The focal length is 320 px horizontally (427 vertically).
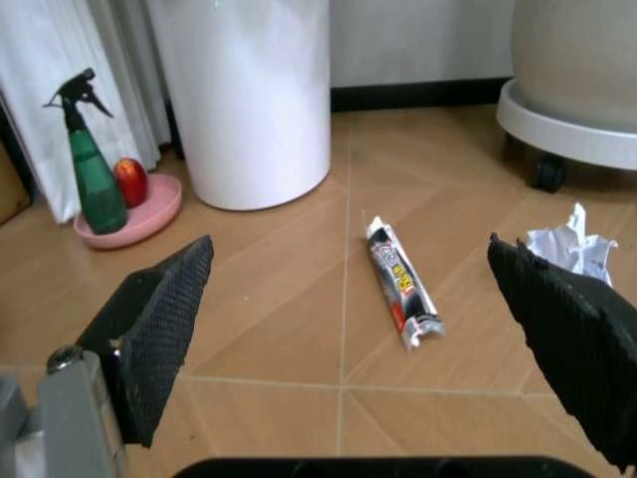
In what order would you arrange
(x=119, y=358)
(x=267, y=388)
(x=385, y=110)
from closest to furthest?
(x=119, y=358), (x=267, y=388), (x=385, y=110)

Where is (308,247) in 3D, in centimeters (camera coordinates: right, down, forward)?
(-1.5, 0.6, 58.3)

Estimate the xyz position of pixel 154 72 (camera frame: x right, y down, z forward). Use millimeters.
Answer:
(-452, -358, 888)

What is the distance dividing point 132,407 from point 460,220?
61.4cm

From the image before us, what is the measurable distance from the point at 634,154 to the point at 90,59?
102.4 cm

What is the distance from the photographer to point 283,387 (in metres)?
0.395

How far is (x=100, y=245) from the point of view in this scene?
2.022 ft

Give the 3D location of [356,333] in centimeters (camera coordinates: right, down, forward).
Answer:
(5.6, 9.3, 44.3)

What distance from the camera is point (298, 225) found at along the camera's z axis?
0.632 metres

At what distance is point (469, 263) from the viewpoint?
20.43 inches

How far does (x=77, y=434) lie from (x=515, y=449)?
388 millimetres

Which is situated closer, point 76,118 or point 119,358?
point 119,358

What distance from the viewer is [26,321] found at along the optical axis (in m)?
0.510

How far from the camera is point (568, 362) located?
8.5 centimetres

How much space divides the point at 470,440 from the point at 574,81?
1.735ft

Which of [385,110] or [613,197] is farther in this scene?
[385,110]

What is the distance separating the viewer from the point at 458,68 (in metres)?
0.992

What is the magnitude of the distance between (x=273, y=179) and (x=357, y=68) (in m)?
0.541

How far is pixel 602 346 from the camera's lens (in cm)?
7.4

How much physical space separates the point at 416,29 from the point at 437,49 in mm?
80

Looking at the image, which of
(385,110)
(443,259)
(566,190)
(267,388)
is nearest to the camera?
(267,388)

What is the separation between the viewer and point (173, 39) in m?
0.569

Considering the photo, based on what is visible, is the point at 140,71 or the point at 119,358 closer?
the point at 119,358
